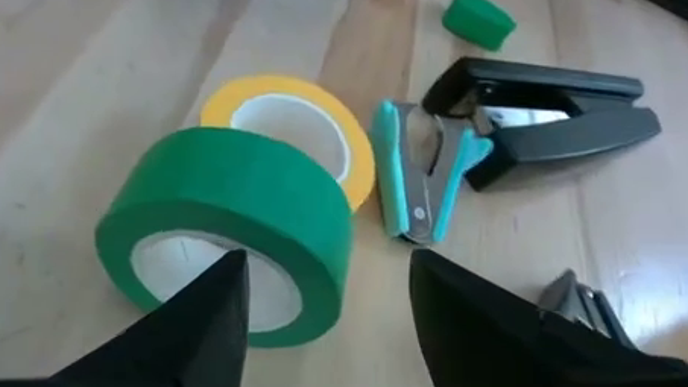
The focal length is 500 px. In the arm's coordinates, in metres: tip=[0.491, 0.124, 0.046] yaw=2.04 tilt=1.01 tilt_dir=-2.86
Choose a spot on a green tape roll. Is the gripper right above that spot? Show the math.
Green tape roll: at (236, 226)
Spot straight below the gripper: (322, 301)
Gap right in the picture ≈ -0.024 m
Gap up in the picture ≈ 0.008 m
Picture right, in the arm's axes = (cos(yaw), sin(yaw)) = (cos(2.04), sin(2.04)) = (-0.452, 0.892)
Picture up, in the arm's axes = (-sin(yaw), cos(yaw)) = (-0.892, -0.452)
Move = gap right × picture right + gap up × picture up = -0.024 × (-0.452, 0.892) + 0.008 × (-0.892, -0.452) = (0.004, -0.025) m
Goal = tip + move = (0.491, 0.124) + (0.004, -0.025) = (0.495, 0.099) m
Distance to move = √(0.004² + (-0.025)²) = 0.025 m
Lined up (within 0.02 m)? 0.025 ≥ 0.02, so no
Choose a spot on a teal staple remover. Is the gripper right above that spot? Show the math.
Teal staple remover: at (419, 188)
Spot straight below the gripper: (322, 301)
Gap right in the picture ≈ 0.050 m
Gap up in the picture ≈ 0.063 m
Picture right, in the arm's axes = (cos(yaw), sin(yaw)) = (cos(2.04), sin(2.04)) = (-0.452, 0.892)
Picture up, in the arm's axes = (-sin(yaw), cos(yaw)) = (-0.892, -0.452)
Move = gap right × picture right + gap up × picture up = 0.050 × (-0.452, 0.892) + 0.063 × (-0.892, -0.452) = (-0.079, 0.016) m
Goal = tip + move = (0.491, 0.124) + (-0.079, 0.016) = (0.412, 0.140) m
Distance to move = √((-0.079)² + 0.016²) = 0.081 m
Lined up (within 0.02 m)? 0.081 ≥ 0.02, so no
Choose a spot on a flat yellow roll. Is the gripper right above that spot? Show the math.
Flat yellow roll: at (304, 128)
Spot straight below the gripper: (322, 301)
Gap right in the picture ≈ 0.004 m
Gap up in the picture ≈ 0.078 m
Picture right, in the arm's axes = (cos(yaw), sin(yaw)) = (cos(2.04), sin(2.04)) = (-0.452, 0.892)
Picture up, in the arm's axes = (-sin(yaw), cos(yaw)) = (-0.892, -0.452)
Move = gap right × picture right + gap up × picture up = 0.004 × (-0.452, 0.892) + 0.078 × (-0.892, -0.452) = (-0.071, -0.032) m
Goal = tip + move = (0.491, 0.124) + (-0.071, -0.032) = (0.420, 0.092) m
Distance to move = √((-0.071)² + (-0.032)²) = 0.078 m
Lined up (within 0.02 m)? 0.078 ≥ 0.02, so no
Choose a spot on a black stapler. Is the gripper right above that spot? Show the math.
Black stapler: at (555, 97)
Spot straight below the gripper: (322, 301)
Gap right in the picture ≈ 0.124 m
Gap up in the picture ≈ 0.123 m
Picture right, in the arm's axes = (cos(yaw), sin(yaw)) = (cos(2.04), sin(2.04)) = (-0.452, 0.892)
Picture up, in the arm's axes = (-sin(yaw), cos(yaw)) = (-0.892, -0.452)
Move = gap right × picture right + gap up × picture up = 0.124 × (-0.452, 0.892) + 0.123 × (-0.892, -0.452) = (-0.166, 0.055) m
Goal = tip + move = (0.491, 0.124) + (-0.166, 0.055) = (0.325, 0.179) m
Distance to move = √((-0.166)² + 0.055²) = 0.175 m
Lined up (within 0.02 m)? 0.175 ≥ 0.02, so no
